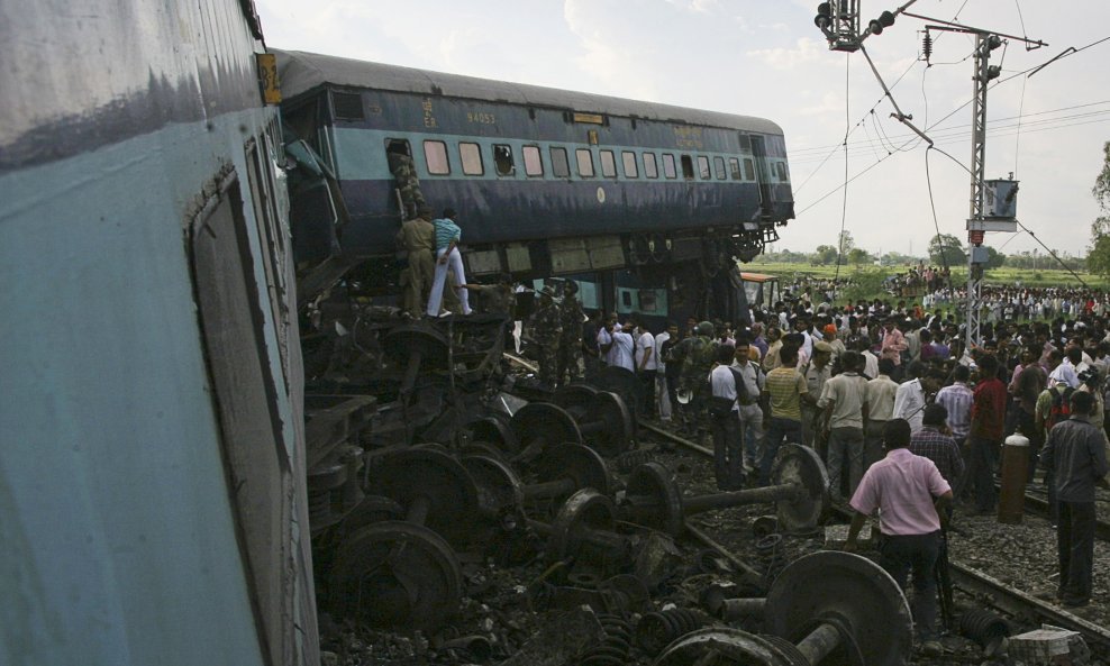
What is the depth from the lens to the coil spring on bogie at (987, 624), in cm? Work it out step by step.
Opposite edges: (958, 615), (1008, 635)
True span across the view ≈ 36.2 cm
Span in pixels = √((1008 - 958)² + (635 - 615)²) = 54 px
Focal length ≈ 970 px
Distance = focal length × true span / span in pixels = 970 × 36.2 / 54 = 650.3 cm
